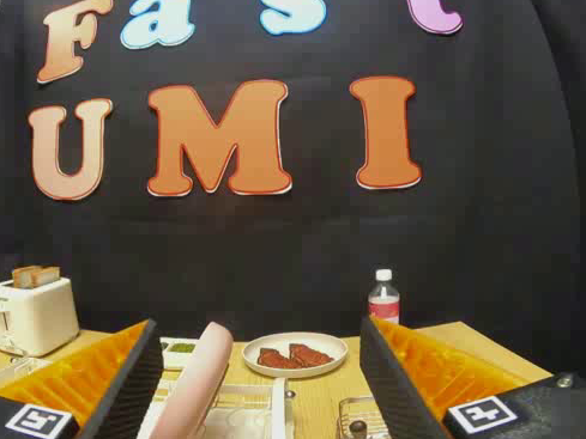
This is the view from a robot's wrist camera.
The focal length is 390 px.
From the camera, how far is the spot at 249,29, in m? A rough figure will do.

Somewhere near 0.87 metres.

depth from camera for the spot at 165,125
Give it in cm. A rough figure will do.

88 centimetres.

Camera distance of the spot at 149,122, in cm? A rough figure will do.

Somewhere near 88 centimetres.

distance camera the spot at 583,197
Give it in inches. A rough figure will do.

Approximately 31 inches.

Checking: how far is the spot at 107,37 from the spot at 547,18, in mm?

That's roughly 1271 millimetres.

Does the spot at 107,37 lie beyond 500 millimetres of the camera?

Yes

